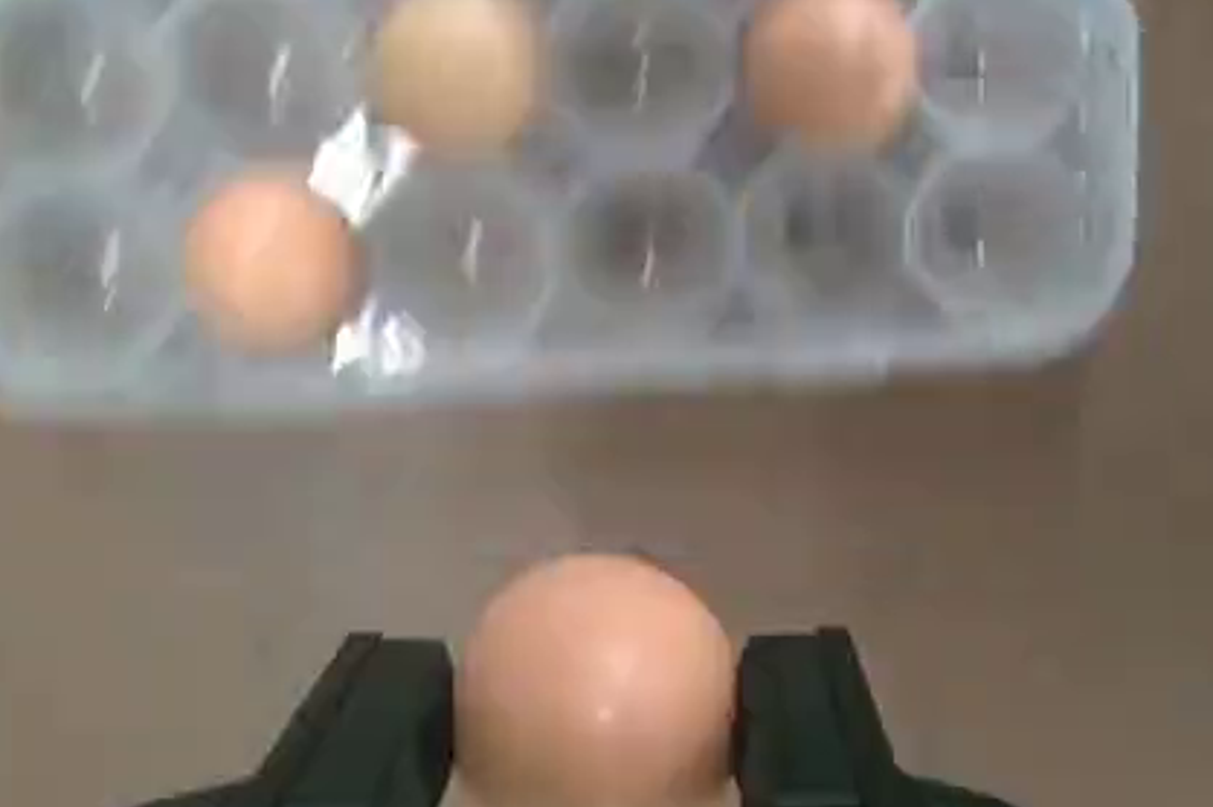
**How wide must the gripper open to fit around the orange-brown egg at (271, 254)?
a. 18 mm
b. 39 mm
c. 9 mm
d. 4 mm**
b

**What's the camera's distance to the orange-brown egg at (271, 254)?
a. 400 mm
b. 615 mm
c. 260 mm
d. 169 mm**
c

